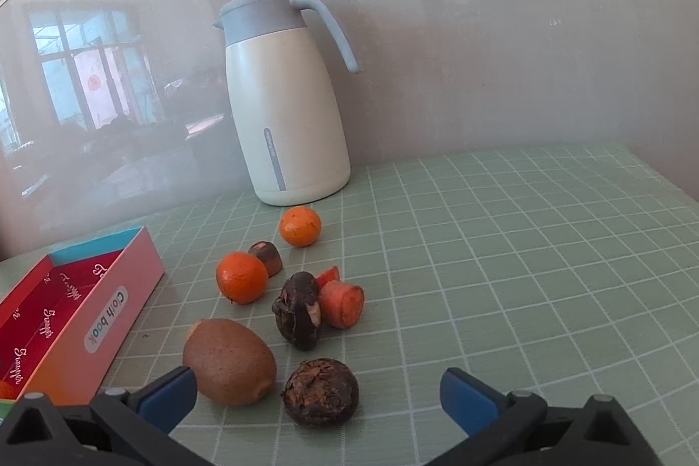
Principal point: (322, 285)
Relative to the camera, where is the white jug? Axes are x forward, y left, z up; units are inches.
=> (15.6, 1.4, 7.0)
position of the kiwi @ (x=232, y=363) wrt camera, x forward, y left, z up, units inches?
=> (7.8, 1.9, -1.8)
